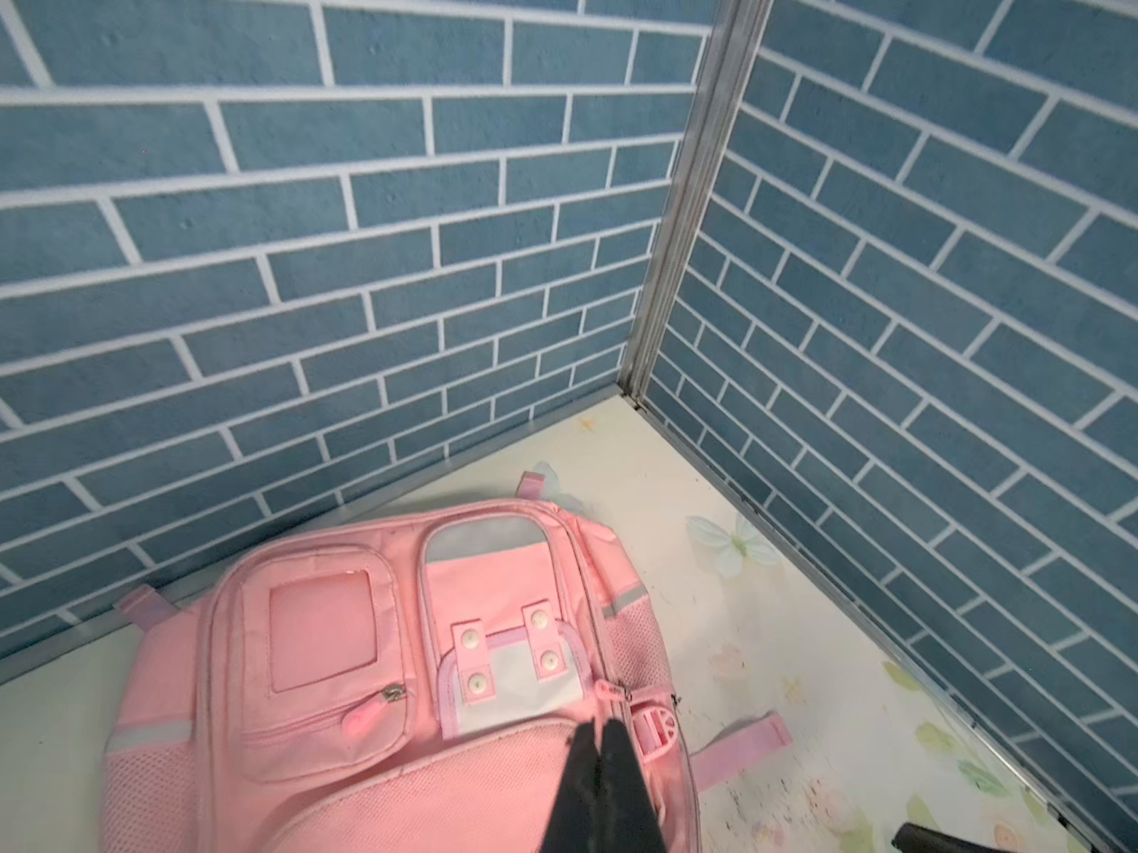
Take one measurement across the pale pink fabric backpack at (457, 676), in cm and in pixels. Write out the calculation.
True span ~ 38.8 cm
Edge pixels: (131, 676), (670, 676)
Span in pixels = 670 - 131 = 539 px
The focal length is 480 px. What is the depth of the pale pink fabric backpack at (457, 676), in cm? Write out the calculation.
Depth = focal length * true span / span in pixels = 480 * 38.8 / 539 = 34.6 cm
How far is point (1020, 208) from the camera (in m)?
0.353
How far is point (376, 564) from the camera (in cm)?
39.7
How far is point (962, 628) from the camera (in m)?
0.503
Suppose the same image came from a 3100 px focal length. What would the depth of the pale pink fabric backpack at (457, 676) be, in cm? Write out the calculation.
Depth = focal length * true span / span in pixels = 3100 * 38.8 / 539 = 223.2 cm
